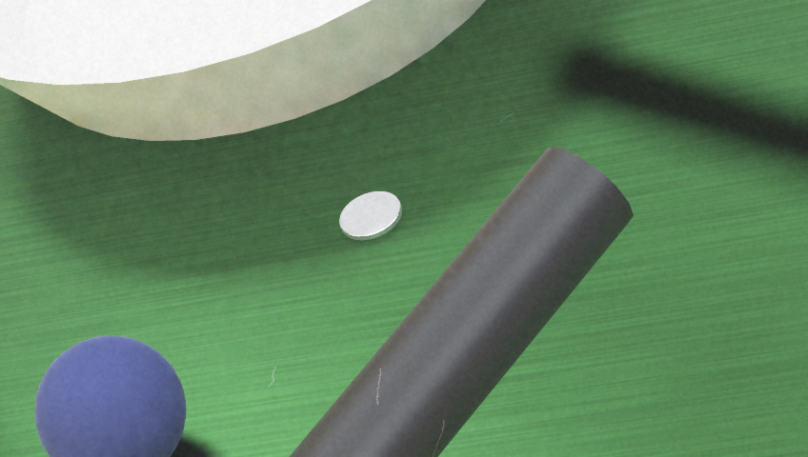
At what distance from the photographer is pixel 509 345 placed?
0.381 meters

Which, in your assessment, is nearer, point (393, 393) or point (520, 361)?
point (393, 393)

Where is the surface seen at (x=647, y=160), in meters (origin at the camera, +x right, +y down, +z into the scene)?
(0.069, -0.019, 0.575)

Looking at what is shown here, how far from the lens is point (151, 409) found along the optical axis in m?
0.521

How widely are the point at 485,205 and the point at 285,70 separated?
7.7 cm

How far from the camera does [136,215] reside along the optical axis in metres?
0.628

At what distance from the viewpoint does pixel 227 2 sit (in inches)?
27.30

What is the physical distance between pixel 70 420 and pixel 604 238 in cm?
18.5

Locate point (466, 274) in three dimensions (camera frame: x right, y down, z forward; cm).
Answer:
(1.2, 0.9, 38.3)

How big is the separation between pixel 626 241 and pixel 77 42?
24.1 centimetres

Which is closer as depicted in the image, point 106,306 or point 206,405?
point 206,405

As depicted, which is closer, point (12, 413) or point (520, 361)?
point (520, 361)

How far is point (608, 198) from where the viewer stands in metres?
0.387

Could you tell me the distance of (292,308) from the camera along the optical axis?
57.5cm

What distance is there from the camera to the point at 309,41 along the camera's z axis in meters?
0.598

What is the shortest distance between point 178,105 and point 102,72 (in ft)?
0.243

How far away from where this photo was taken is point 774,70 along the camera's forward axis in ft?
1.924
